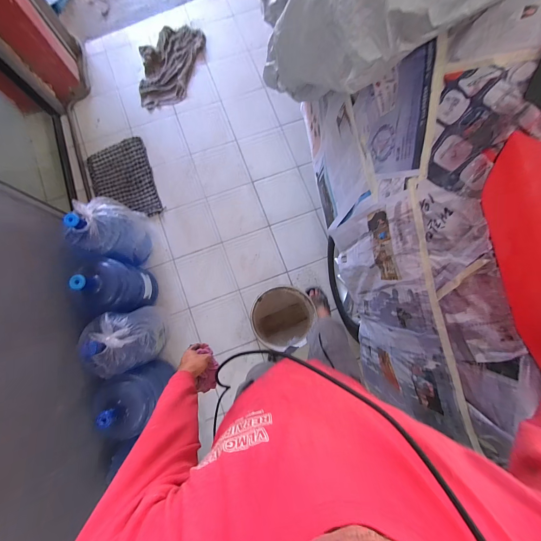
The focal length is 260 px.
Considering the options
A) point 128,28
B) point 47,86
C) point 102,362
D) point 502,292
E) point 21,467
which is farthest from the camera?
point 128,28

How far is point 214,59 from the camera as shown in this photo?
166.4cm

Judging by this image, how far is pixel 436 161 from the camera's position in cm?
59.2

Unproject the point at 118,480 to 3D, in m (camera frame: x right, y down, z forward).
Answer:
(-0.186, 0.256, 0.318)

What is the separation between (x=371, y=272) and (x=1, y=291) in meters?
1.22

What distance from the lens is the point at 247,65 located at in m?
1.65

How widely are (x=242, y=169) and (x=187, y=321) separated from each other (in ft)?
3.11

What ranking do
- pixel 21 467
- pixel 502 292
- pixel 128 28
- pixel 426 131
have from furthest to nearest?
pixel 128 28 > pixel 21 467 > pixel 426 131 > pixel 502 292

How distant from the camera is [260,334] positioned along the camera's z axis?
1.23 meters

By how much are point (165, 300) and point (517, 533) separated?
1.46 m

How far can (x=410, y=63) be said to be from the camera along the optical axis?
2.012ft

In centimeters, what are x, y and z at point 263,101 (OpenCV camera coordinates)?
(-4.5, -105.3, 161.8)

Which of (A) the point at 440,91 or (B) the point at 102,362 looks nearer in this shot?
(A) the point at 440,91

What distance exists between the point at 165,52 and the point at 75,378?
6.252 ft

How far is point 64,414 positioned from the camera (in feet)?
3.06

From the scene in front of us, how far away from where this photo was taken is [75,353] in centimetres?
106.0

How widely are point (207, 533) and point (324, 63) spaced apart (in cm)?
89.9

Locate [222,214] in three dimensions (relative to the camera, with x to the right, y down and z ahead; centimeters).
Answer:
(-28.5, -33.5, 154.5)

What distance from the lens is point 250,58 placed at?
1.66m

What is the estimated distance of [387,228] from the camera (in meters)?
0.72

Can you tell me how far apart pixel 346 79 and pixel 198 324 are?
4.114 ft

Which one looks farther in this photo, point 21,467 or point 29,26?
point 29,26
